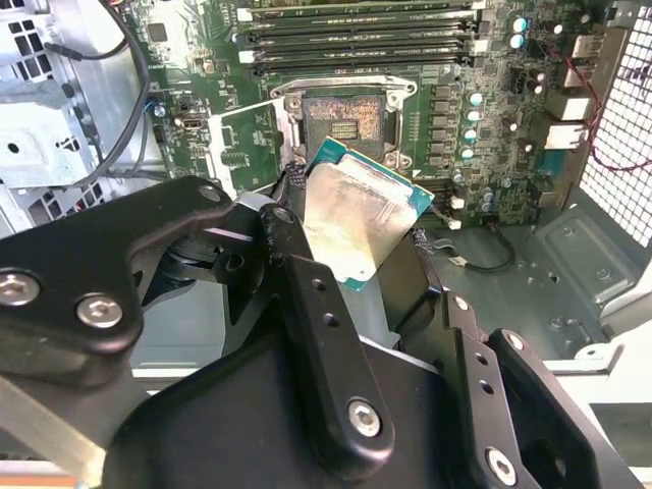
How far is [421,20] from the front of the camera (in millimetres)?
256

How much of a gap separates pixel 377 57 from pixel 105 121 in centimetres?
21.3

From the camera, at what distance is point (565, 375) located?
0.227 meters

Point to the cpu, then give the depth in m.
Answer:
(357, 218), 0.145 m

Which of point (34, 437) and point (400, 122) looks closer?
point (34, 437)

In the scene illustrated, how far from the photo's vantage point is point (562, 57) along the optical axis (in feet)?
0.850

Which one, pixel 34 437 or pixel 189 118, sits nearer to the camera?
pixel 34 437

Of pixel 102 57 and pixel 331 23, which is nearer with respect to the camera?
pixel 331 23

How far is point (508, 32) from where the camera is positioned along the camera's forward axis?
0.850 feet

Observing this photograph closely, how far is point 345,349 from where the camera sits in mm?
72

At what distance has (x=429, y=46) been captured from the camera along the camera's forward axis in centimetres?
26.4

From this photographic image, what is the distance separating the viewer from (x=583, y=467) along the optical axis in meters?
0.078

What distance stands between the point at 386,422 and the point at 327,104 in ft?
0.837

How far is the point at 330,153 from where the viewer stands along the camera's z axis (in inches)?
5.63

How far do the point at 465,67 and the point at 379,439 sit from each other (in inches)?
10.78

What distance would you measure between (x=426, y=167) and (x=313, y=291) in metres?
0.257

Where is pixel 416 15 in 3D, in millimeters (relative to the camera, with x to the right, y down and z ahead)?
(58, -144, 254)

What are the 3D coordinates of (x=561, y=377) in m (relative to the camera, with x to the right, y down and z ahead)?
(0.135, 0.077, 0.228)
